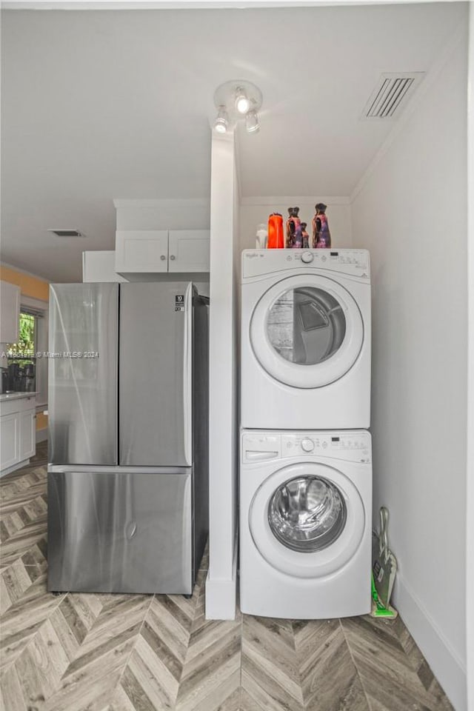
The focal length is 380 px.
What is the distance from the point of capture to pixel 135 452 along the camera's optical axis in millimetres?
1987

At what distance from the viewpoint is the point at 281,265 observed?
6.04 ft

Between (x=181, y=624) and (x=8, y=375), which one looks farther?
(x=8, y=375)

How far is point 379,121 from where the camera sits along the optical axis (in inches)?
76.9

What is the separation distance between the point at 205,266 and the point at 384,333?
1.44m

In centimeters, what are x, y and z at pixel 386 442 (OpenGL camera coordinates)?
(82, -48, -209)

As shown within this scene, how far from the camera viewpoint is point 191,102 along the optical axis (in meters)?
1.82

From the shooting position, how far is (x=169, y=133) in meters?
2.08

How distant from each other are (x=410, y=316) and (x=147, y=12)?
1591 mm

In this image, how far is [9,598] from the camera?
198cm

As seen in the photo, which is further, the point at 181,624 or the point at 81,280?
the point at 81,280

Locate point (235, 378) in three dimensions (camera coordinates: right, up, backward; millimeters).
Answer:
(-7, -138, -2326)

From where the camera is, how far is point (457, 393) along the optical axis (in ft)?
4.53

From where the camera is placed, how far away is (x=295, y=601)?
1767 mm

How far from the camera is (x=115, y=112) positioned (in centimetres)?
191

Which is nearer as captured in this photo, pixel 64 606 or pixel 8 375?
pixel 64 606

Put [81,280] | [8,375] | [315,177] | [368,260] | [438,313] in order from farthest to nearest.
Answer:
[81,280]
[8,375]
[315,177]
[368,260]
[438,313]

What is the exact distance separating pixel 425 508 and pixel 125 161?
2.53 meters

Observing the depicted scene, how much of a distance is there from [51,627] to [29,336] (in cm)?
475

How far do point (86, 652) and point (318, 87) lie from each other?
2666 mm

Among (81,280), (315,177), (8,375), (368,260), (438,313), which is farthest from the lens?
(81,280)

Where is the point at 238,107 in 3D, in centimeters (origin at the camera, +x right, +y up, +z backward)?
(1, 108, -166)

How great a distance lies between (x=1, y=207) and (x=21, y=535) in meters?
2.55
